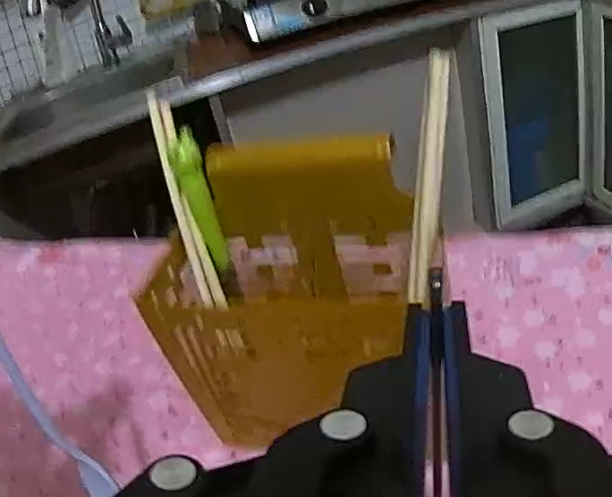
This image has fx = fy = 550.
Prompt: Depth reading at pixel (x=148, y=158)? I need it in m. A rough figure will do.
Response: Depth: 1.2 m.

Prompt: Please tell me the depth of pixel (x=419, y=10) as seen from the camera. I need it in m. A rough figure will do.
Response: Maybe 1.1 m.

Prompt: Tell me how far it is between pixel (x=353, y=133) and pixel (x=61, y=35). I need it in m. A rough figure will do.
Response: Estimated: 0.9 m.

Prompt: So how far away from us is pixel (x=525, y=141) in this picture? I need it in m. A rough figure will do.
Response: Depth: 1.3 m.

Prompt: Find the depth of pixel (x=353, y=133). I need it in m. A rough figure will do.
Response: Pixel (x=353, y=133) sits about 1.2 m away.

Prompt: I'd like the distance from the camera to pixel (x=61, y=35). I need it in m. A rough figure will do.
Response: About 1.4 m.

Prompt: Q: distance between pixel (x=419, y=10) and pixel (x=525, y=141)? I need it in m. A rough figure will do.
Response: roughly 0.5 m

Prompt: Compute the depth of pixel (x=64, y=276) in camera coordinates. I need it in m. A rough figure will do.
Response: Pixel (x=64, y=276) sits about 0.6 m away.

